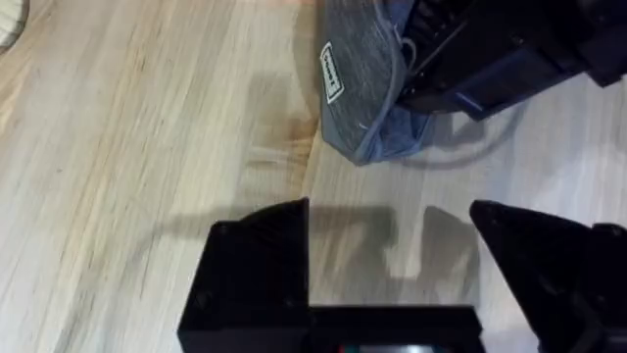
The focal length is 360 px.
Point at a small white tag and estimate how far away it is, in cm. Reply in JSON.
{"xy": [334, 86], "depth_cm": 24.7}
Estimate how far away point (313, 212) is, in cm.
27.1
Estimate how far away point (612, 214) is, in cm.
28.2
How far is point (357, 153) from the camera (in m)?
0.242
